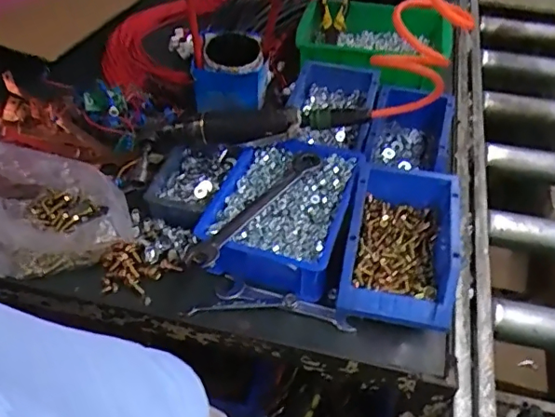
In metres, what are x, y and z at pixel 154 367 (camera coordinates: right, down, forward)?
(-0.074, 0.095, 0.316)

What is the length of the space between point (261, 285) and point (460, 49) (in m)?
0.635

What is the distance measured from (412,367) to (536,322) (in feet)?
0.545

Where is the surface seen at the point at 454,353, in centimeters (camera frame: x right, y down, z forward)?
(17.9, 14.6, 53.4)

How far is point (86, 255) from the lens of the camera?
57.8 centimetres

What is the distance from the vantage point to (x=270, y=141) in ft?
2.093

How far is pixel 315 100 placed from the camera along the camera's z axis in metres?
0.740

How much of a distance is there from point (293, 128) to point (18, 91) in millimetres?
415

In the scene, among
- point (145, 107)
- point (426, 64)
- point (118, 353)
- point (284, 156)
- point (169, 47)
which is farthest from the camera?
point (169, 47)

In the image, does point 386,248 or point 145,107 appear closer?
point 386,248

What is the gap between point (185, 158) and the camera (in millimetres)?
673

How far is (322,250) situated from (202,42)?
350 mm

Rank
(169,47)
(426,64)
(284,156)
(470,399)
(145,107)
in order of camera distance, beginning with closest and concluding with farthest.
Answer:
(470,399)
(426,64)
(284,156)
(145,107)
(169,47)

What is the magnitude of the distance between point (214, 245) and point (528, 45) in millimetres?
851

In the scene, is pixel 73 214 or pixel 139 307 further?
pixel 73 214

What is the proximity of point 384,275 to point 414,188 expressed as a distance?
0.379 ft

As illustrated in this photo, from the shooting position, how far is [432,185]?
0.613 m

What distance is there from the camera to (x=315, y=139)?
69.2 cm

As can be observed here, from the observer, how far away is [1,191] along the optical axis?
0.624 m

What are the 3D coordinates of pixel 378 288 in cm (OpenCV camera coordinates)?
(10.6, 8.4, 55.8)

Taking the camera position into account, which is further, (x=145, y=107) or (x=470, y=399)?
(x=145, y=107)

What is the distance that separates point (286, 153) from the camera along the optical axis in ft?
2.151

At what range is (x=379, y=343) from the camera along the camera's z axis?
1.765 ft
